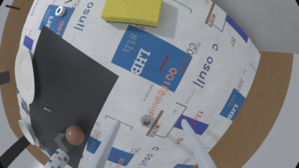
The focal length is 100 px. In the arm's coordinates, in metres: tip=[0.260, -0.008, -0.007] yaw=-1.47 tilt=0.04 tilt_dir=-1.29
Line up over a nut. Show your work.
Nut: pixel (148, 123)
Going straight down, the gripper lands at: (149, 102)
Gap right in the image ≈ -0.003 m
Gap up in the image ≈ -0.052 m
Image right, in the arm's axes = (cos(yaw), sin(yaw)) = (cos(-1.47), sin(-1.47)) = (0.101, -0.995)
Image up, in the arm's axes = (-sin(yaw), cos(yaw)) = (0.995, 0.101)
Move = gap right · image right + gap up · image up = -0.003 · (0.101, -0.995) + (-0.052) · (0.995, 0.101) = (-0.052, -0.002) m
Target = tip + move = (0.260, -0.008) + (-0.052, -0.002) = (0.208, -0.010) m
Distance to move = √((-0.052)² + (-0.002)²) = 0.052 m
Lined up to begin with (within 0.02 m)? 0.052 ≥ 0.02, so no
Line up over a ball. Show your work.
Ball: pixel (74, 135)
Going straight down, the gripper lands at: (149, 102)
Gap right in the image ≈ -0.190 m
Gap up in the image ≈ -0.078 m
Image right, in the arm's axes = (cos(yaw), sin(yaw)) = (cos(-1.47), sin(-1.47)) = (0.101, -0.995)
Image up, in the arm's axes = (-sin(yaw), cos(yaw)) = (0.995, 0.101)
Move = gap right · image right + gap up · image up = -0.190 · (0.101, -0.995) + (-0.078) · (0.995, 0.101) = (-0.097, 0.181) m
Target = tip + move = (0.260, -0.008) + (-0.097, 0.181) = (0.163, 0.173) m
Distance to move = √((-0.097)² + 0.181²) = 0.205 m
Lined up to begin with (within 0.02 m)? 0.205 ≥ 0.02, so no
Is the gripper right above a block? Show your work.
Block: pixel (63, 142)
Going straight down, the gripper lands at: (149, 102)
Gap right in the image ≈ -0.279 m
Gap up in the image ≈ -0.142 m
Image right, in the arm's axes = (cos(yaw), sin(yaw)) = (cos(-1.47), sin(-1.47)) = (0.101, -0.995)
Image up, in the arm's axes = (-sin(yaw), cos(yaw)) = (0.995, 0.101)
Move = gap right · image right + gap up · image up = -0.279 · (0.101, -0.995) + (-0.142) · (0.995, 0.101) = (-0.169, 0.263) m
Target = tip + move = (0.260, -0.008) + (-0.169, 0.263) = (0.091, 0.255) m
Distance to move = √((-0.169)² + 0.263²) = 0.313 m
Lined up (within 0.02 m)? 0.313 ≥ 0.02, so no
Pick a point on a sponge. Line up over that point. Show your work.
Sponge: pixel (132, 11)
Going straight down, the gripper lands at: (149, 102)
Gap right in the image ≈ -0.028 m
Gap up in the image ≈ 0.180 m
Image right, in the arm's axes = (cos(yaw), sin(yaw)) = (cos(-1.47), sin(-1.47)) = (0.101, -0.995)
Image up, in the arm's axes = (-sin(yaw), cos(yaw)) = (0.995, 0.101)
Move = gap right · image right + gap up · image up = -0.028 · (0.101, -0.995) + 0.180 · (0.995, 0.101) = (0.176, 0.046) m
Target = tip + move = (0.260, -0.008) + (0.176, 0.046) = (0.436, 0.038) m
Distance to move = √(0.176² + 0.046²) = 0.182 m
Lined up to begin with (within 0.02 m)? 0.182 ≥ 0.02, so no
